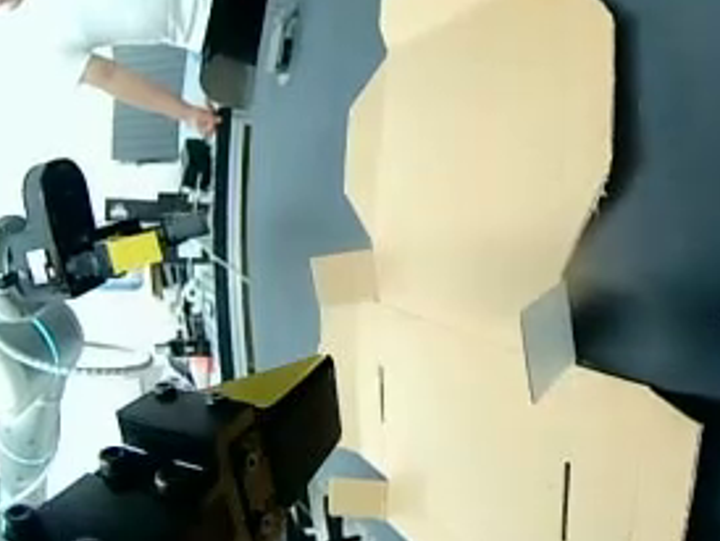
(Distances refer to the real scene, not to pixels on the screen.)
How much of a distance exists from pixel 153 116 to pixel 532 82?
3.130 metres

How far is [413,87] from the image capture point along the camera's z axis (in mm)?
338

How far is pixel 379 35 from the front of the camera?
39.8 centimetres

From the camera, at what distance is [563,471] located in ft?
0.745

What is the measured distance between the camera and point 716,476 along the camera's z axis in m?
0.153

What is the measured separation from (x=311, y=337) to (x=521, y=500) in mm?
333

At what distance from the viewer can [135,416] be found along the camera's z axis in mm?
84

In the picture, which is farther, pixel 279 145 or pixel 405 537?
pixel 279 145

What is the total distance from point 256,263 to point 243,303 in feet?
2.451

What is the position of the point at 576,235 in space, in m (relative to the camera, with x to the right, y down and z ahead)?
(0.085, -0.013, 0.205)

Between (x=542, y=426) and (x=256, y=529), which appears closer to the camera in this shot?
(x=256, y=529)

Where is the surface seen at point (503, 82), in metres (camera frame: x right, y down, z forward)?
(0.067, -0.091, 0.251)

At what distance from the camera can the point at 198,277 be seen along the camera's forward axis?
1.789m

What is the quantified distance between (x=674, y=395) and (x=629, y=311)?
0.037 meters

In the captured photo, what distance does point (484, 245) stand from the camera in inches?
10.58

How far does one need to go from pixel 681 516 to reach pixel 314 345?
43.4 cm

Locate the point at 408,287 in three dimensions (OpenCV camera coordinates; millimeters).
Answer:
(31, 11, 352)

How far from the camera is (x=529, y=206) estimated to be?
0.765ft

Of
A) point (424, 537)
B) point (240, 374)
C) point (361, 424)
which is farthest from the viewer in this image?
point (240, 374)

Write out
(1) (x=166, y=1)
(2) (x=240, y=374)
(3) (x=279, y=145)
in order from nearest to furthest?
(3) (x=279, y=145) < (1) (x=166, y=1) < (2) (x=240, y=374)

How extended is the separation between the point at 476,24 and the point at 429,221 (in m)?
0.116

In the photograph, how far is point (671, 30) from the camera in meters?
0.159
